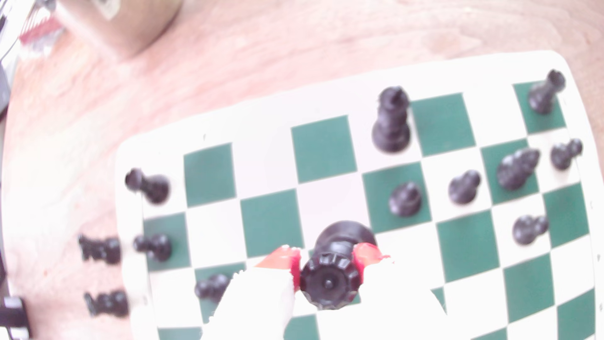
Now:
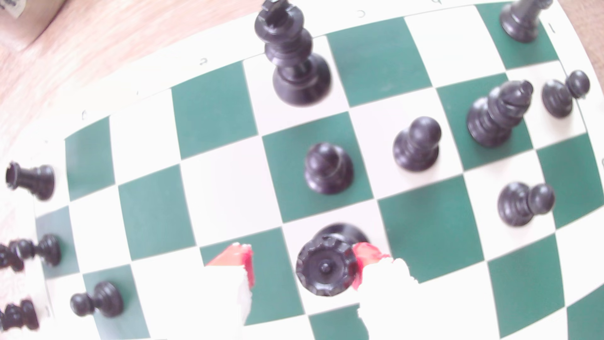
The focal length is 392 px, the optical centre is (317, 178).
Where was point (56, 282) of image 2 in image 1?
[161, 275]
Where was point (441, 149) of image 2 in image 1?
[479, 190]
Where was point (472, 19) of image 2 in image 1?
[508, 96]
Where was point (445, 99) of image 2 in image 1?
[485, 156]
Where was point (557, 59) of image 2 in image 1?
[565, 126]
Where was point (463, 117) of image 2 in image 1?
[495, 169]
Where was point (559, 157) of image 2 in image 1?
[558, 198]
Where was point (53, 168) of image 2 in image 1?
[168, 178]
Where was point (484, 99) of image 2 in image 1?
[510, 157]
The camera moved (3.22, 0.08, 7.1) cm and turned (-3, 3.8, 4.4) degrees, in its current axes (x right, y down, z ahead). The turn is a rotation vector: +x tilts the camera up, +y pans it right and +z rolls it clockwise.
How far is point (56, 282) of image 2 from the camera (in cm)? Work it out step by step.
In image 1: (161, 275)
Lens distortion: too large to triangulate
Depth by eye ≈ 16.1 cm
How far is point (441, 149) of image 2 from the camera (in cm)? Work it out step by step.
In image 1: (479, 190)
Lens distortion: too large to triangulate
Depth by eye ≈ 15.0 cm
